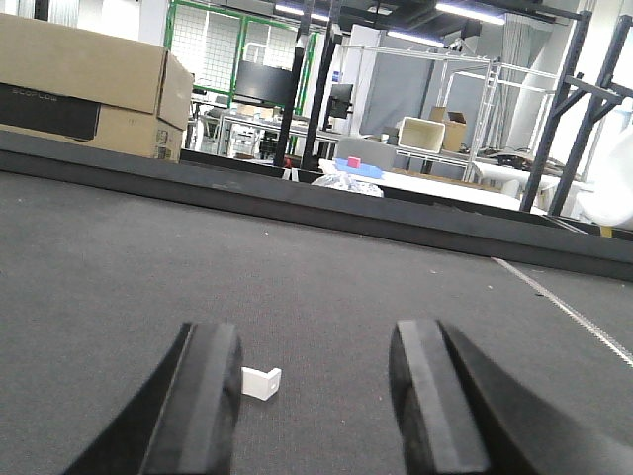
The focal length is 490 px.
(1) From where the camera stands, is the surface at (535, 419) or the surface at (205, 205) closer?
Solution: surface at (535, 419)
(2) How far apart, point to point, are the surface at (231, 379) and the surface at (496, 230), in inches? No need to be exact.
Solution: 39
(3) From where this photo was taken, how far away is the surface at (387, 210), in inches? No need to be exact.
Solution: 39
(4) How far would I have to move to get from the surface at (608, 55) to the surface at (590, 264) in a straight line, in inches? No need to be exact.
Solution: 49
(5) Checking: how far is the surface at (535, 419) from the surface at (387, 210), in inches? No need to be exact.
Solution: 36
